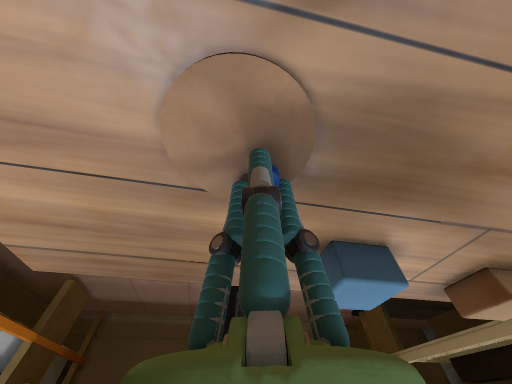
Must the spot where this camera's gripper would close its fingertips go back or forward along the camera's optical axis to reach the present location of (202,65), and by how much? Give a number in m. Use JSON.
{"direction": "back", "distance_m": 0.029}

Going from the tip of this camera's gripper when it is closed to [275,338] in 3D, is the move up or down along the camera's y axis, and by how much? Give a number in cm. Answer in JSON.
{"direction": "down", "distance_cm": 3.3}

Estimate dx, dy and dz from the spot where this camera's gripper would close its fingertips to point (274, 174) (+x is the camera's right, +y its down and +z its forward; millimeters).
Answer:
(8, -8, -5)

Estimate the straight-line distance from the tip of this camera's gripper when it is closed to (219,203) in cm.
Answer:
5.9

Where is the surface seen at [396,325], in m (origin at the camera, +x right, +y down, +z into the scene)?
(2.145, 2.038, 3.076)

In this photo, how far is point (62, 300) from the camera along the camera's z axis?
1.765 metres

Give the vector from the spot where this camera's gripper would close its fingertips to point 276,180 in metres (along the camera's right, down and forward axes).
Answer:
(0.010, -0.005, -0.001)

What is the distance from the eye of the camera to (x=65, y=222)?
19.3 cm

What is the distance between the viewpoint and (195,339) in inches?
3.13

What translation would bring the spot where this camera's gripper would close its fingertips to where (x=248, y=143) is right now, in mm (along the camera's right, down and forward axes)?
(-8, -29, 0)

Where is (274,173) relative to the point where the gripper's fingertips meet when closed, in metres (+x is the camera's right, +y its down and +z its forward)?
(0.008, -0.009, -0.005)

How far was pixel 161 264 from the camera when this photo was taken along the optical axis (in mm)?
248

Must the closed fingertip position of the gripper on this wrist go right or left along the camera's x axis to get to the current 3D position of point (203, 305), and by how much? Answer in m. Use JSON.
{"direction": "left", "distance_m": 0.026}

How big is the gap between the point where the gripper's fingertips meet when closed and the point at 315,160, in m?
0.048

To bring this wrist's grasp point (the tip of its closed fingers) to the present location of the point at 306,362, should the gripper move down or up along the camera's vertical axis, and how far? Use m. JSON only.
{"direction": "down", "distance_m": 0.032}

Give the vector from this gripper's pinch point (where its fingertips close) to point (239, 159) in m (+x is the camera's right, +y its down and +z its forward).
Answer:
(-0.015, -0.020, 0.009)

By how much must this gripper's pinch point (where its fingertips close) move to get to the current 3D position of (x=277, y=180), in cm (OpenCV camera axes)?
(1.1, -0.5, -0.1)
